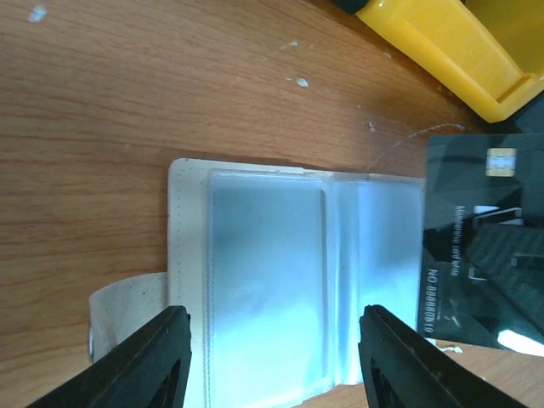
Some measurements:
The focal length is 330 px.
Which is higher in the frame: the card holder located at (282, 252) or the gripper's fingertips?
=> the card holder located at (282, 252)
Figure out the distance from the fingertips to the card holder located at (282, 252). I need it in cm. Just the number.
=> 5.0
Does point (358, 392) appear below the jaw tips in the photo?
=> yes
